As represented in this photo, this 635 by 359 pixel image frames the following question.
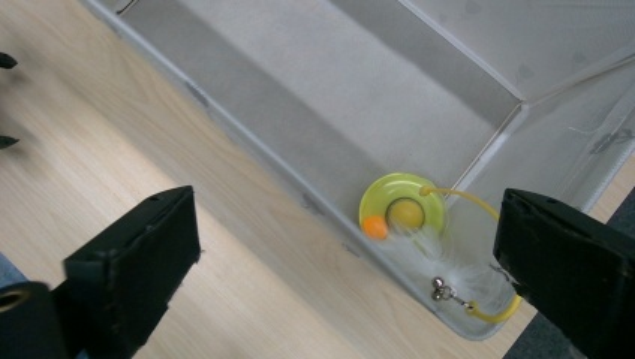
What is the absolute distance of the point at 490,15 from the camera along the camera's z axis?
0.339 metres

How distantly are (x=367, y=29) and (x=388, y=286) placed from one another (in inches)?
12.14

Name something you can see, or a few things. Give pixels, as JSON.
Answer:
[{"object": "thin yellow cord", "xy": [476, 201]}]

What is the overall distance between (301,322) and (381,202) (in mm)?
160

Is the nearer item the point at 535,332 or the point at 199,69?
the point at 199,69

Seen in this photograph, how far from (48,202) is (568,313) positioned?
0.477 m

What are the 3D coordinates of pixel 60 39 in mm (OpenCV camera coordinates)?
(-317, -175, 401)

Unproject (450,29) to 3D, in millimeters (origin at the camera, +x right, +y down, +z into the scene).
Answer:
(162, -183, 390)

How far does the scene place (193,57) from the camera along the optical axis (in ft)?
1.290

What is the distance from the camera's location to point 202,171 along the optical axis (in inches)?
14.96

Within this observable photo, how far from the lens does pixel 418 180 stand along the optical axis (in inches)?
13.50

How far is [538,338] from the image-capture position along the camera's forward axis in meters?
0.951

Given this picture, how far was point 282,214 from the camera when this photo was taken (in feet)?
1.227

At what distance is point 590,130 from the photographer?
23.2 centimetres

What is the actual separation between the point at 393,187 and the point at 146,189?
0.281 meters

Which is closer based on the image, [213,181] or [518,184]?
[518,184]

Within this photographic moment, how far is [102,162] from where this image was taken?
382 millimetres
